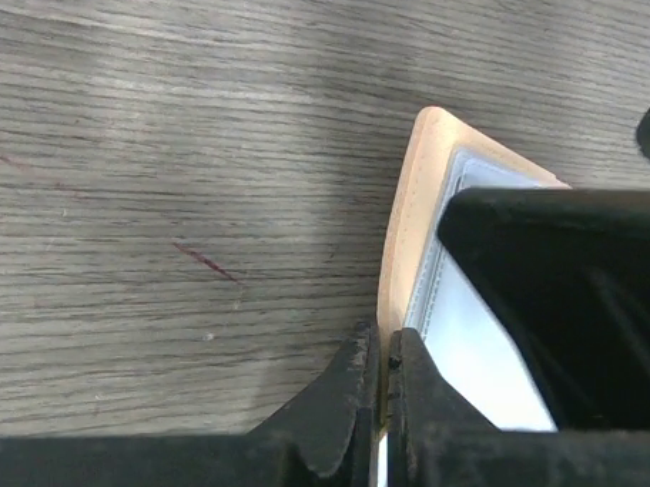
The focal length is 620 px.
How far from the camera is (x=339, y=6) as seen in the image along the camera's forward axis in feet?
0.474

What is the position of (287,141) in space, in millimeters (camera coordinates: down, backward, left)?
(-24, -146, 8)

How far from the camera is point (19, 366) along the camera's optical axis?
13.2 centimetres

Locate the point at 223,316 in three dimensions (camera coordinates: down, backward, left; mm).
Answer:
(17, -147, 24)

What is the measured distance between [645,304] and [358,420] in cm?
4.3

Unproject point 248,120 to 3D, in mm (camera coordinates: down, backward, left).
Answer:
(-27, -141, 17)

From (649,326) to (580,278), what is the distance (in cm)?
1.2

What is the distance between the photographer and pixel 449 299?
159mm

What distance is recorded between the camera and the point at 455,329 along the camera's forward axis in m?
0.162

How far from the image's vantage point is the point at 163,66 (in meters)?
0.132

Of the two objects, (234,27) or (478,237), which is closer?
(478,237)

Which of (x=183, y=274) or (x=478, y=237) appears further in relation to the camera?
(x=183, y=274)

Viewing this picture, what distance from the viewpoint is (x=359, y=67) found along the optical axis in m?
0.149

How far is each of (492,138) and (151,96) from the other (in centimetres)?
9.0

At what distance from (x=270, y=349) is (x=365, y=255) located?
34mm

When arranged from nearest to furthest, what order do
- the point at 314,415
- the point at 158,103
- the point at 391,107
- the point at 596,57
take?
the point at 314,415, the point at 158,103, the point at 391,107, the point at 596,57

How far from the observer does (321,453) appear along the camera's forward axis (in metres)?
0.074

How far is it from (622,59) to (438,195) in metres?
0.084

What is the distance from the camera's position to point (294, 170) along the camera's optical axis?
0.484ft

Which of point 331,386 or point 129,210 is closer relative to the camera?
point 331,386

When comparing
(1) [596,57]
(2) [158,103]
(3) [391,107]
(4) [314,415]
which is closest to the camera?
(4) [314,415]

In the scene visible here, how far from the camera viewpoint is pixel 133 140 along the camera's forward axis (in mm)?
132

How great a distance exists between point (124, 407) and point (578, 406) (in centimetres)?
9.8
